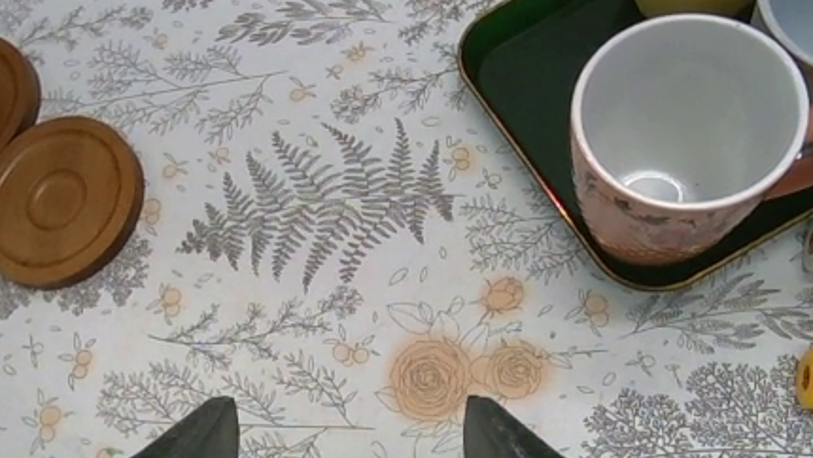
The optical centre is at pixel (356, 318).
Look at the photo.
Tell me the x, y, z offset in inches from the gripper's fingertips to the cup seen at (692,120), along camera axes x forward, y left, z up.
(6.7, -5.8, 4.1)
